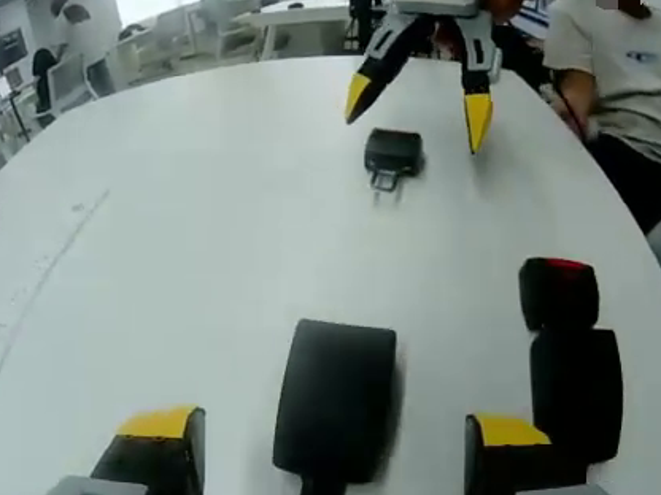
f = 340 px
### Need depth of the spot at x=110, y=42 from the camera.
106.4 in.

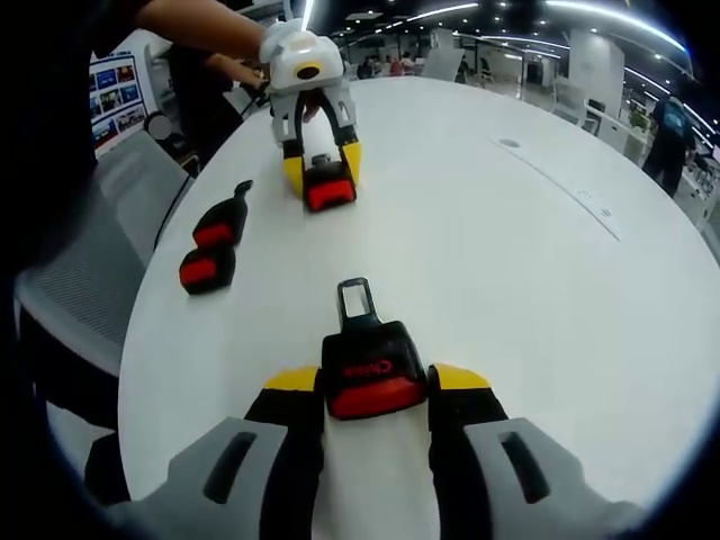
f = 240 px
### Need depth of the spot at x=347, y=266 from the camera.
7.4 in.

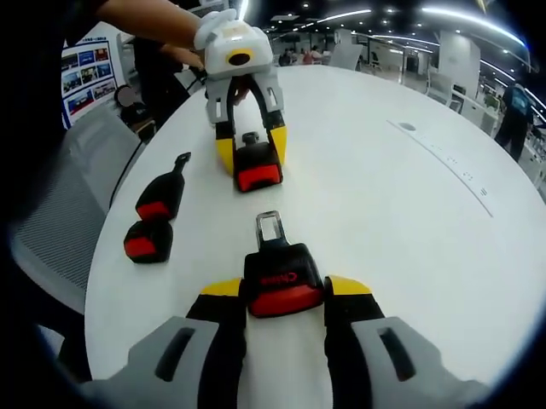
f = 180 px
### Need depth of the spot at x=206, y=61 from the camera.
5.4 in.

